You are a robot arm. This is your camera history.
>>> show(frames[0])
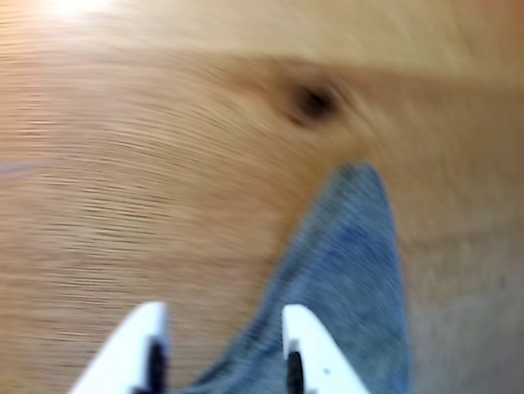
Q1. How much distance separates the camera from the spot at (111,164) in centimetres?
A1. 16.8 cm.

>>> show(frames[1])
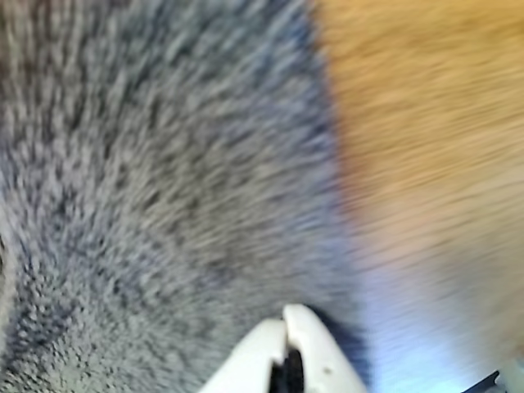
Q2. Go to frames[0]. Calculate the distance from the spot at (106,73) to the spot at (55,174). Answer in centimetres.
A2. 5.6 cm.

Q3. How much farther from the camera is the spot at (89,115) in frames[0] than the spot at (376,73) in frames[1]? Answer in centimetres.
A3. 9.2 cm.

